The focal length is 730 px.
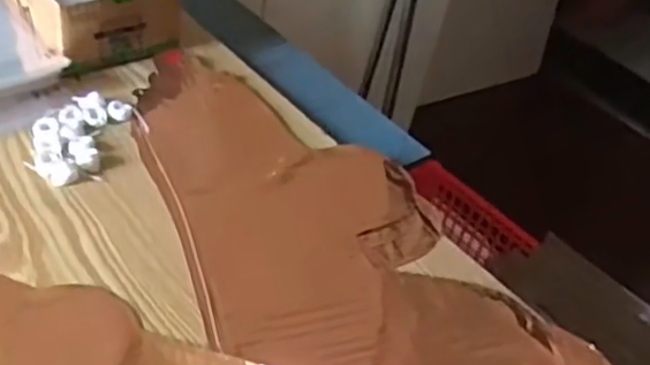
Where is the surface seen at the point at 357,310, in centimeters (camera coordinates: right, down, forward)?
(2.1, 9.2, 51.7)

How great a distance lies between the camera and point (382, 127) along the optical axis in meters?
0.731

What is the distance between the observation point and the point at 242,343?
0.474 meters

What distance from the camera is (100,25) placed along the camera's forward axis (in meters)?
0.665

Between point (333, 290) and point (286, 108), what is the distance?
216 millimetres

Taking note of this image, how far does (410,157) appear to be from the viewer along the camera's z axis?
714mm

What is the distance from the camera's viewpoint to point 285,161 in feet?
2.040

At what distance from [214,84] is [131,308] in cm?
28.2

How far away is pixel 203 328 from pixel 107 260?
9.0 cm

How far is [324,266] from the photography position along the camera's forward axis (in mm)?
542

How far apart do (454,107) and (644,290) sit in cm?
76.4

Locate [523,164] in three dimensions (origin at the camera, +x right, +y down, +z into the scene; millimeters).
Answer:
(562, -45, 2210)

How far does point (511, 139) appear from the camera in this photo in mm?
2229

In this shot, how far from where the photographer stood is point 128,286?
486 millimetres

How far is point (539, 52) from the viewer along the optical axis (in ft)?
8.383

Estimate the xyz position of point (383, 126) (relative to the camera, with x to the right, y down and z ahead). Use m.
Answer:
(0.053, -0.053, 0.731)

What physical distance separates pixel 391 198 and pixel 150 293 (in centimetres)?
22.3
